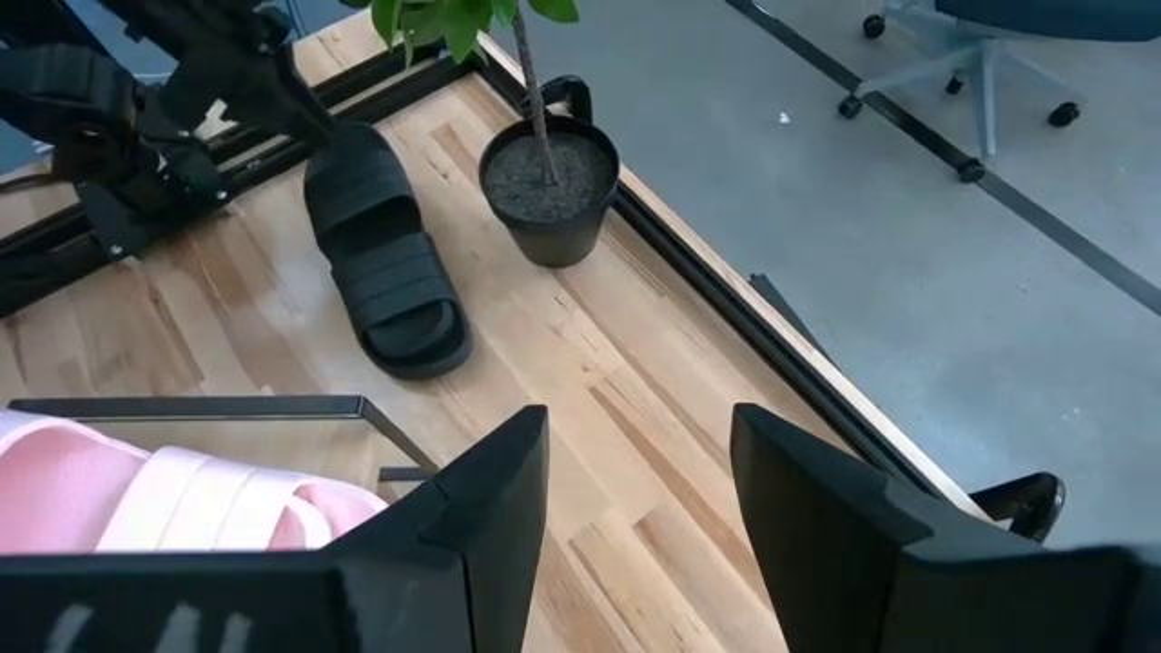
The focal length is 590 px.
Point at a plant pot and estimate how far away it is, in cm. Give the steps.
Pixel: (554, 227)
Edge pixels: (503, 222), (612, 144)
Size in pixels = sqrt((612 - 503)^2 + (222 - 144)^2) = 134 px
True size: about 12.2 cm
Distance = focal length * true size / size in pixels = 590 * 12.2 / 134 = 53.7 cm
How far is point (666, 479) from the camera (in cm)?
48.5
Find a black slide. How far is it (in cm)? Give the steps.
Pixel: (409, 320)
Edge pixels: (332, 273), (426, 234)
Size in pixels = sqrt((426 - 332)^2 + (273 - 234)^2) = 102 px
True size: about 8.9 cm
Distance = focal length * true size / size in pixels = 590 * 8.9 / 102 = 51.5 cm
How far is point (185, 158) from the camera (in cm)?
57.9
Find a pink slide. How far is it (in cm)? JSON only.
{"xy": [98, 497], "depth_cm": 28.0}
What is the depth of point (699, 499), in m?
0.48
